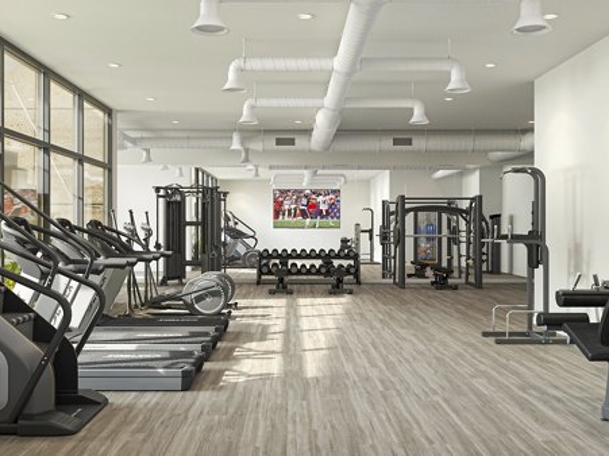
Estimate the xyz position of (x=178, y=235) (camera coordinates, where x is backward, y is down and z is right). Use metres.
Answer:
(-11.90, 0.12, -2.07)

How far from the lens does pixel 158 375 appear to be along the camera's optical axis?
4.61m

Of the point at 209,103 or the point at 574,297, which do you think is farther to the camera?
the point at 209,103

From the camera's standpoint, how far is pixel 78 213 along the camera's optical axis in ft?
30.0

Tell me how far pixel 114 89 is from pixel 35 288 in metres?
6.08

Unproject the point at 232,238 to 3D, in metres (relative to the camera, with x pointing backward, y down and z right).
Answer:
(-16.72, 0.23, -1.65)

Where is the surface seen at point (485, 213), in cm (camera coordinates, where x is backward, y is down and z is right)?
(-1558, -30, 386)

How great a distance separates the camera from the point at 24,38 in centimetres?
664

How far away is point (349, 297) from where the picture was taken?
10.5 m

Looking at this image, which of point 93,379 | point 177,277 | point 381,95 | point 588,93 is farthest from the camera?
point 177,277

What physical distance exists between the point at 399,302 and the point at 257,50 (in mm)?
4232

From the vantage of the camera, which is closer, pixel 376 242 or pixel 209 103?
pixel 209 103

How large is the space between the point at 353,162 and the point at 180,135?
3125 millimetres

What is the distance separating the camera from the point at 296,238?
74.9 feet

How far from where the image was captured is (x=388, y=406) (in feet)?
13.8

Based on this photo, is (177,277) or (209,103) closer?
(209,103)

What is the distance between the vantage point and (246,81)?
8.52 meters

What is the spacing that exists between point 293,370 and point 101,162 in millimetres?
5847

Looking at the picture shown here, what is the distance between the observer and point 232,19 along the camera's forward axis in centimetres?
606

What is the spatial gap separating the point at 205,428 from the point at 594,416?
6.98 feet

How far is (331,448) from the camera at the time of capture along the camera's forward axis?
11.2 feet

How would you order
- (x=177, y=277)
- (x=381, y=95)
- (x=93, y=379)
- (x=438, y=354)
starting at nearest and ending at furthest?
(x=93, y=379)
(x=438, y=354)
(x=381, y=95)
(x=177, y=277)

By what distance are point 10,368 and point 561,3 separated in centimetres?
470
